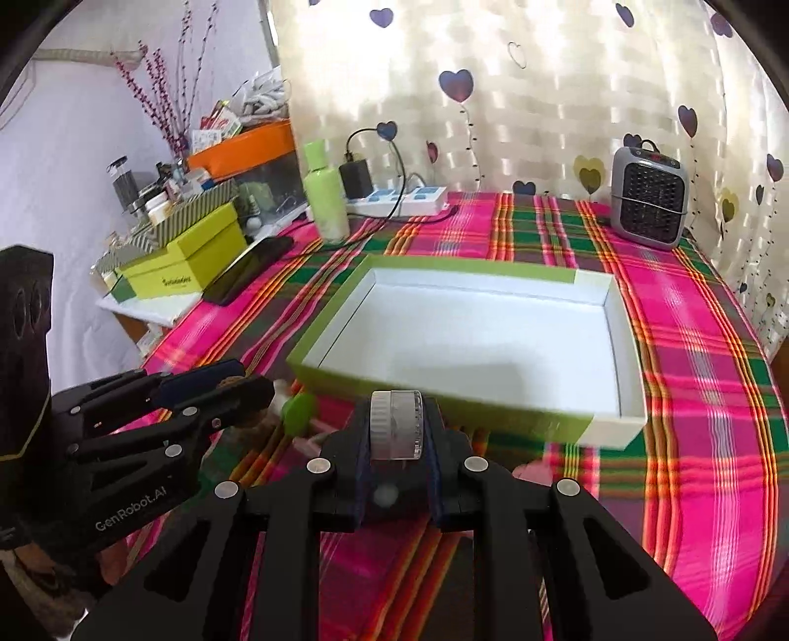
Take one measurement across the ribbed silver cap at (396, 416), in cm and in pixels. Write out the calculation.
Physical size ~ 2.6 cm
Edge pixels: (396, 390), (396, 460)
Apparent size = 460 - 390 = 70 px
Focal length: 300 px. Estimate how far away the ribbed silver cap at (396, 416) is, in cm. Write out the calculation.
Distance = focal length * physical size / apparent size = 300 * 2.6 / 70 = 11.1 cm
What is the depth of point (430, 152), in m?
0.516
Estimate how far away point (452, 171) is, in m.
0.523
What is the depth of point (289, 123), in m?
0.498
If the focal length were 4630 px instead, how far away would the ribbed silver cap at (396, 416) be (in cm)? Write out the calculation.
Distance = focal length * physical size / apparent size = 4630 * 2.6 / 70 = 172.0 cm
